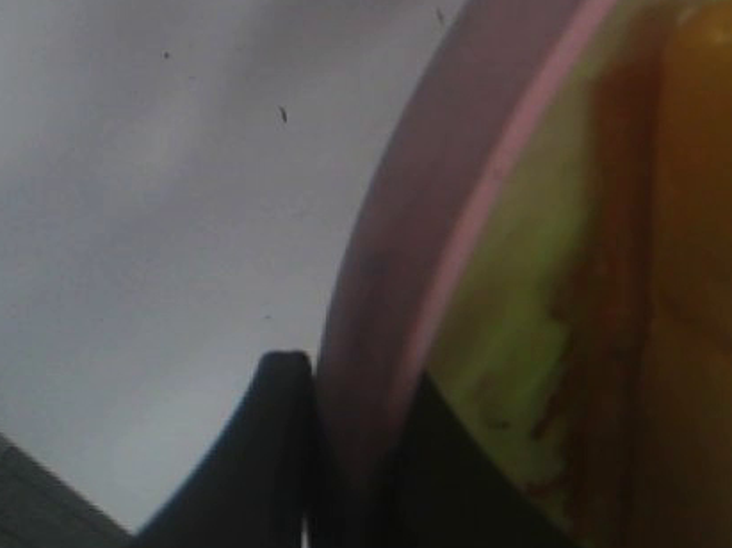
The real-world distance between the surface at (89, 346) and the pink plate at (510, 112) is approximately 7 inches.
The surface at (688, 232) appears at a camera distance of 4 inches.
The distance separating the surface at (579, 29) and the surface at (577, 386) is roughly 3 inches.
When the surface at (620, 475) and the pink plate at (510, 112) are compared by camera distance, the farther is the surface at (620, 475).
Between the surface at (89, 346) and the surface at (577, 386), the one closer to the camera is the surface at (577, 386).
